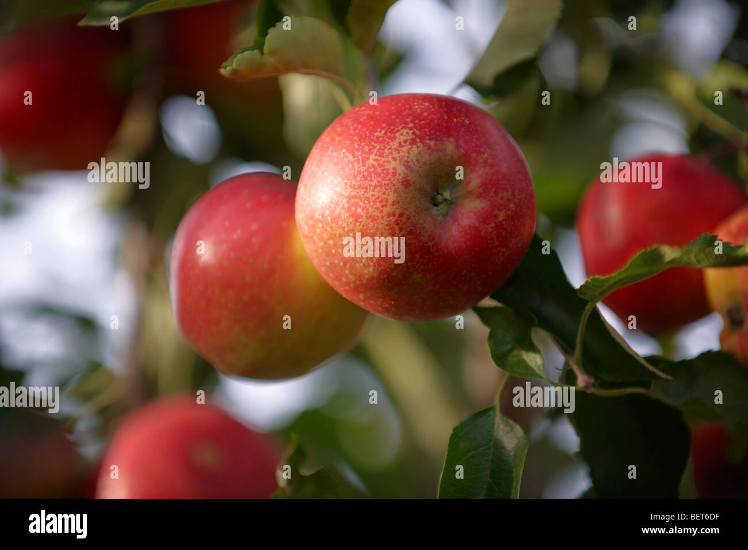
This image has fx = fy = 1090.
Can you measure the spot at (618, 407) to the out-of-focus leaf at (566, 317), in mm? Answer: 47 mm
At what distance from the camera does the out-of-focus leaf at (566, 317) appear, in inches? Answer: 13.7 in
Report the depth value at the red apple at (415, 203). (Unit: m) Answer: 0.320 m
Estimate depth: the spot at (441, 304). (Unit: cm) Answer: 33.1 cm
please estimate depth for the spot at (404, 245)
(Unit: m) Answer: 0.320 m
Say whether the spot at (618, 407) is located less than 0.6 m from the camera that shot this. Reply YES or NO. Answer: YES
